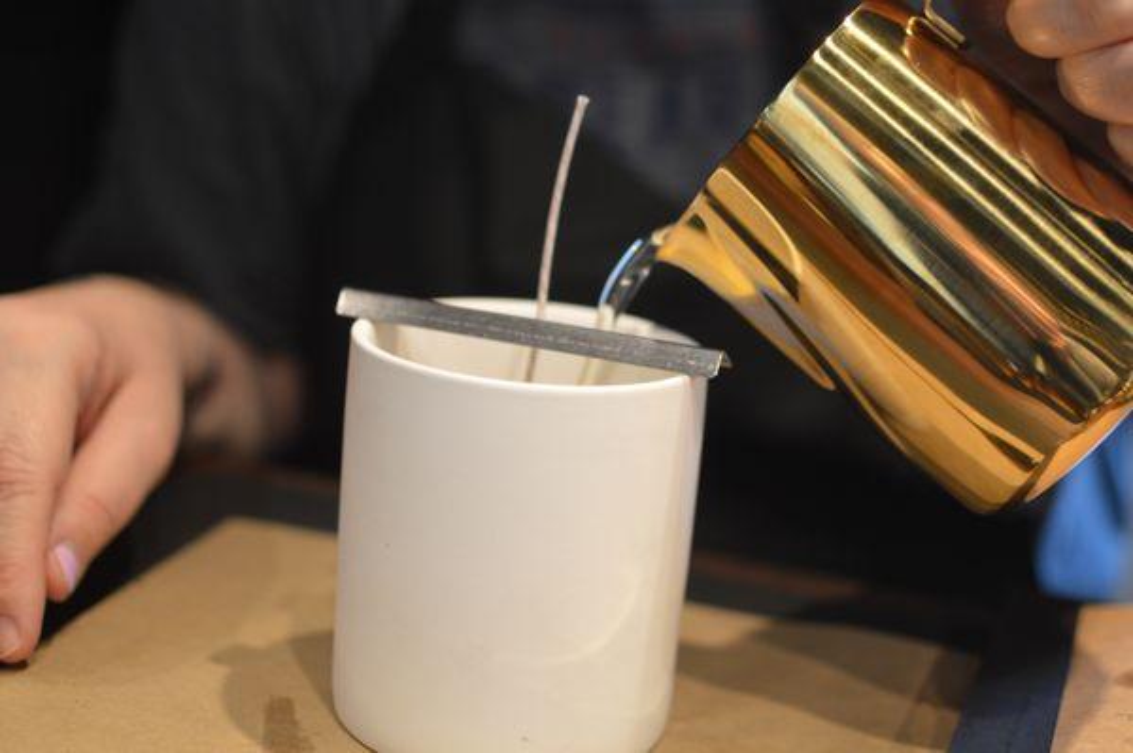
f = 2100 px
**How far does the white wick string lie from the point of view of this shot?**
Approximately 19.1 inches.

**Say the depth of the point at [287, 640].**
20.7 inches or so.

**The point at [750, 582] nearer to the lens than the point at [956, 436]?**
No.

